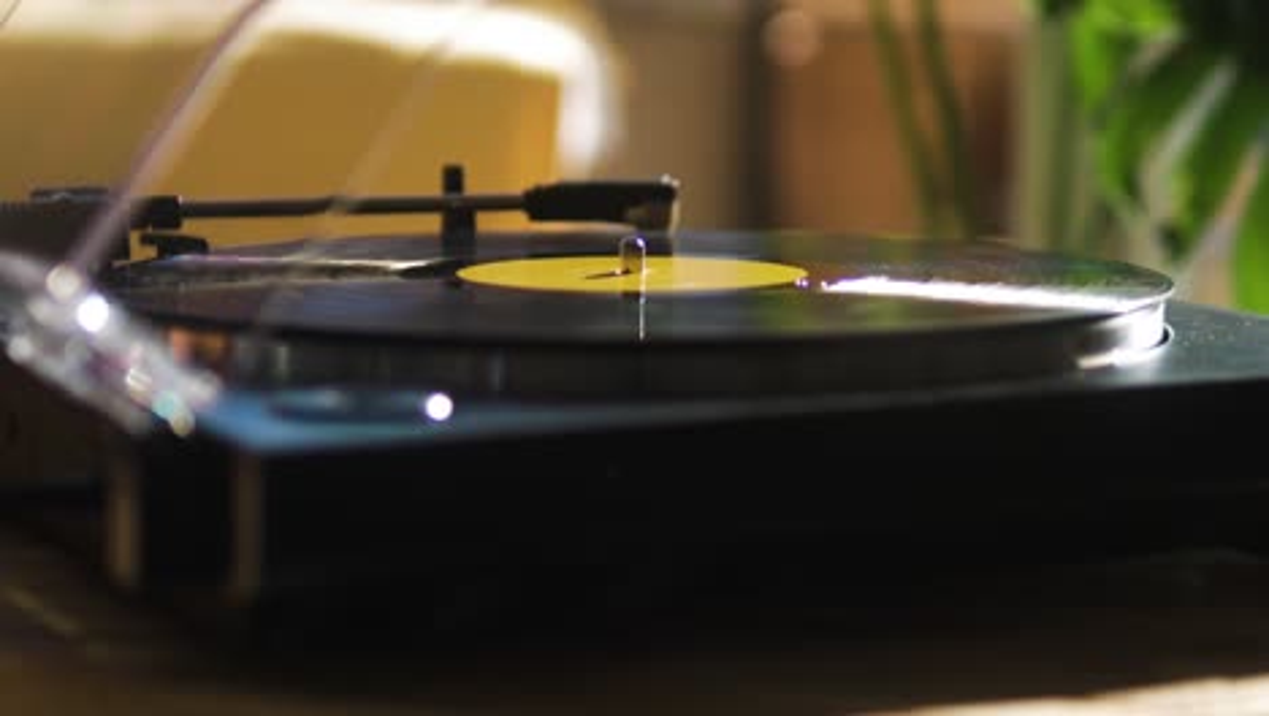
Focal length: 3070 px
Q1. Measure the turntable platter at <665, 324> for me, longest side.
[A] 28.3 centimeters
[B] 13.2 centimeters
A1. A

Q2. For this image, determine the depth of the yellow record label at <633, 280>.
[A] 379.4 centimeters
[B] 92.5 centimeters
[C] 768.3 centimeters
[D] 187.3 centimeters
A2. B

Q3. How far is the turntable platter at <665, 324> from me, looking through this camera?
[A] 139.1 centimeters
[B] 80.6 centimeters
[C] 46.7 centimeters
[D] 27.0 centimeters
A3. B

